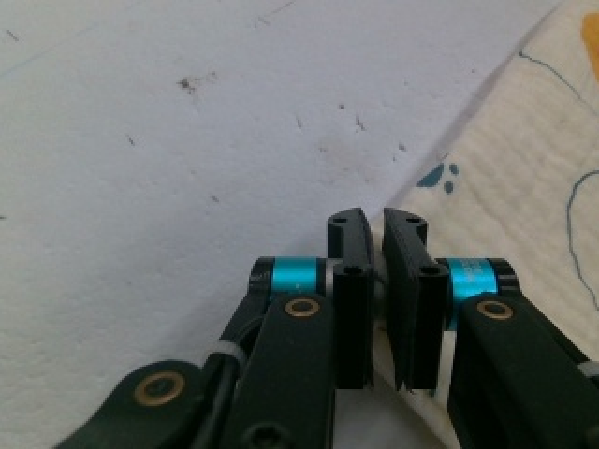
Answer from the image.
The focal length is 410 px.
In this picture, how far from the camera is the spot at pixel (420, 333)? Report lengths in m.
0.077 m
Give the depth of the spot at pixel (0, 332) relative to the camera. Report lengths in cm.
10.3 cm
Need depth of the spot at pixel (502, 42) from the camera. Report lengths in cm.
16.6 cm
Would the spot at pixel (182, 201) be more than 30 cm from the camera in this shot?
no
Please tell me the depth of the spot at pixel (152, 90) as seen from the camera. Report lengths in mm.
137 mm
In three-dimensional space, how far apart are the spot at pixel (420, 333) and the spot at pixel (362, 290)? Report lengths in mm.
15 mm
